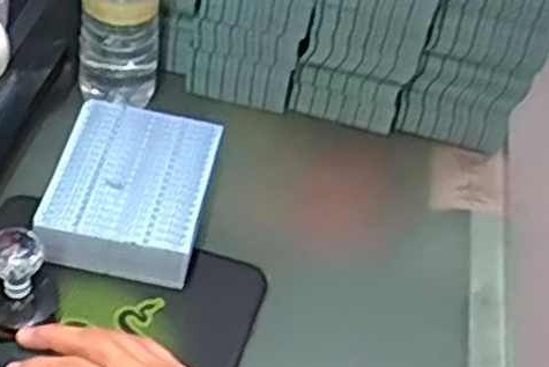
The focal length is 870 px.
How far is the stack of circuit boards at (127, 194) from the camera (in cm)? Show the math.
Edges: (141, 108), (104, 275)
Real span ≈ 12.8 cm
Span in pixels = √((141 − 104)² + (275 − 108)²) = 171 px
Distance from the camera = focal length × real span ÷ span in pixels = 870 × 12.8 ÷ 171 = 65.1 cm
